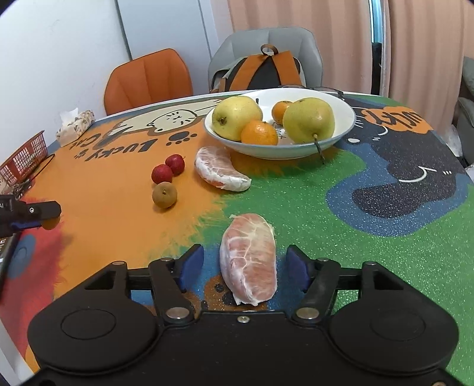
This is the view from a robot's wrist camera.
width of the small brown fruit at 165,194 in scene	2.6 centimeters.
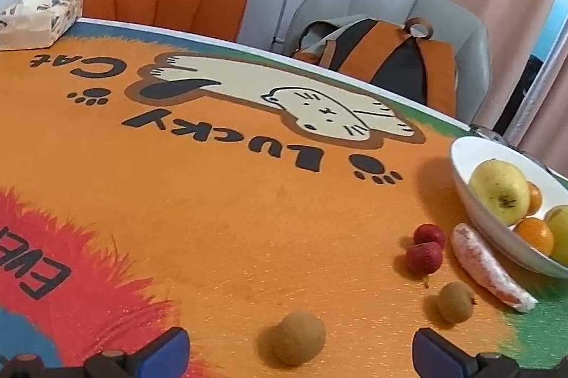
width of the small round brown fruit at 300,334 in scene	2.9 centimeters.
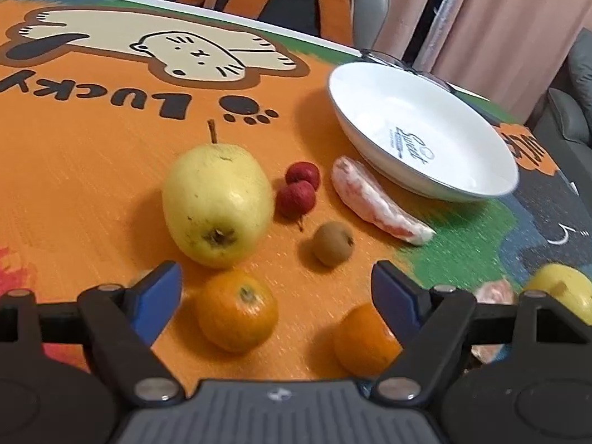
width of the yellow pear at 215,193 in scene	5.8 centimeters.
